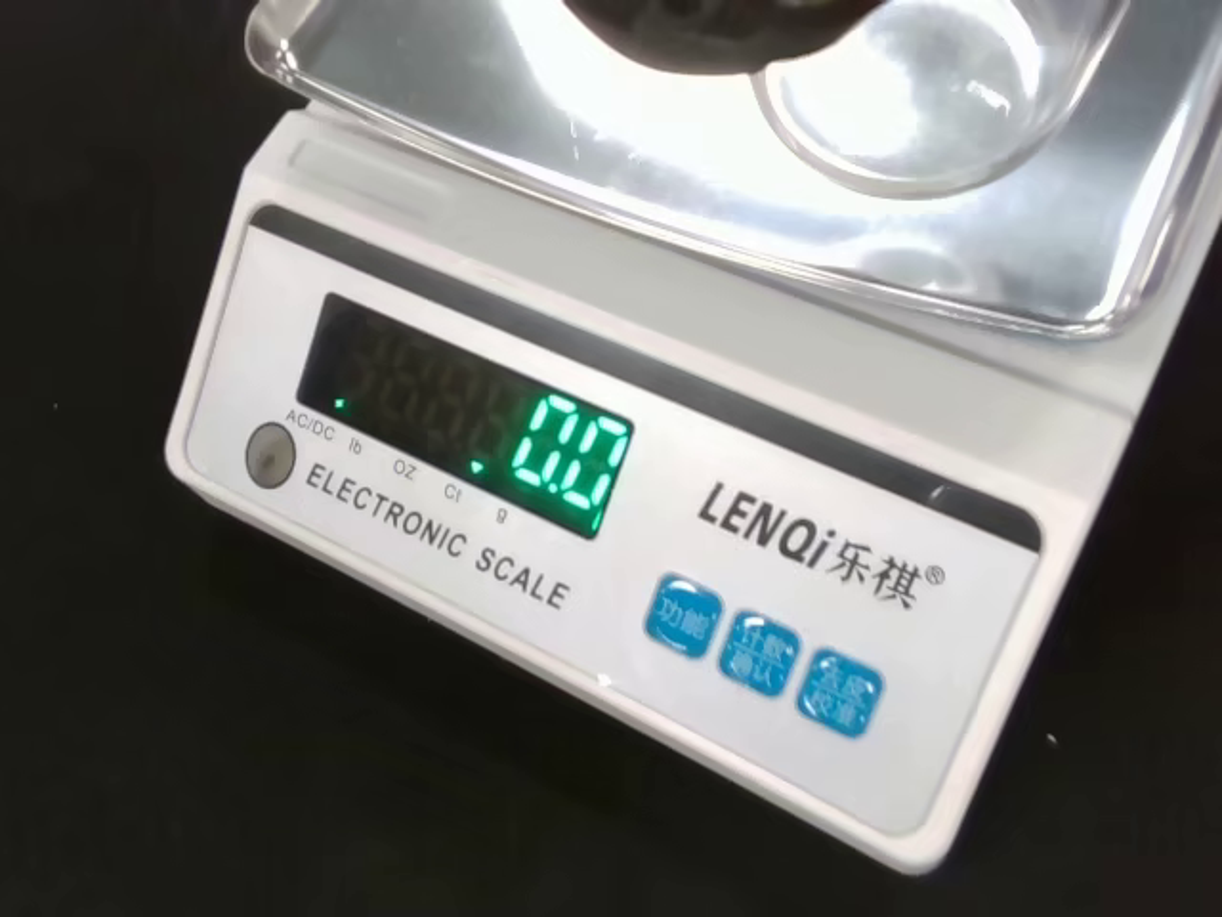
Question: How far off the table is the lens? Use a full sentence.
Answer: The camera is 0.248 m above the table.

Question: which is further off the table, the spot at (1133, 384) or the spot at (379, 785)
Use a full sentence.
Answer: The one that's higher is the spot at (1133, 384).

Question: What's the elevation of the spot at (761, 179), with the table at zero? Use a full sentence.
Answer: Relative to the table, the height of the spot at (761, 179) is 0.062 m.

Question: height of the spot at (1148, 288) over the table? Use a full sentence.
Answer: Relative to the table, the height of the spot at (1148, 288) is 0.063 m.

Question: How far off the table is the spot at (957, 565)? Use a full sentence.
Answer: Relative to the table, the height of the spot at (957, 565) is 0.045 m.

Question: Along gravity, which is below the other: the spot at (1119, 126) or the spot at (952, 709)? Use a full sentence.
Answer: Of the spot at (1119, 126) and the spot at (952, 709), the spot at (952, 709) is lower.

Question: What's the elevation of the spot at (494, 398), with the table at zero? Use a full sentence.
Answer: Relative to the table, the height of the spot at (494, 398) is 0.040 m.

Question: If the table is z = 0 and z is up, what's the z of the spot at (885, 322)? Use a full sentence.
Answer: Measured up from the table, the spot at (885, 322) is at 0.053 m.

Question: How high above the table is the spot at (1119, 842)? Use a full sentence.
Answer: Measured up from the table, the spot at (1119, 842) is at 0.000 m.

